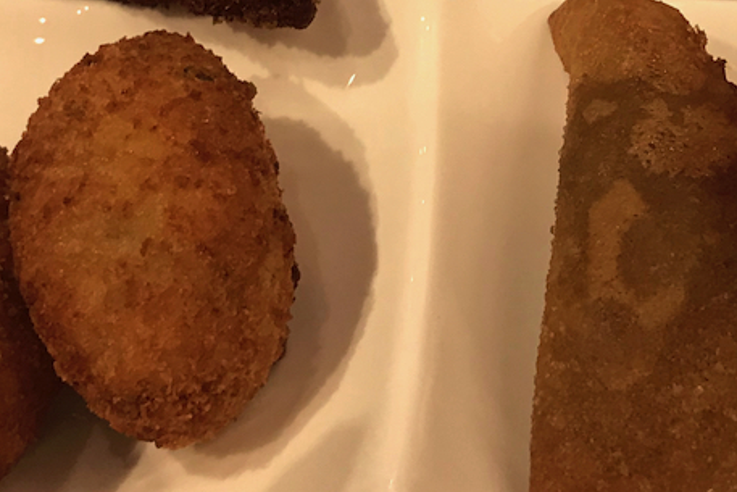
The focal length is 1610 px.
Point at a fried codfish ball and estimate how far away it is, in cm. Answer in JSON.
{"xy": [154, 236], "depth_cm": 22.1}
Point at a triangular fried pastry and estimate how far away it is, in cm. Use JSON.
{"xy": [705, 307], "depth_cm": 21.5}
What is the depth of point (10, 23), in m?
0.272
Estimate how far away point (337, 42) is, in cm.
27.1
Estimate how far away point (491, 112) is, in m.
0.258
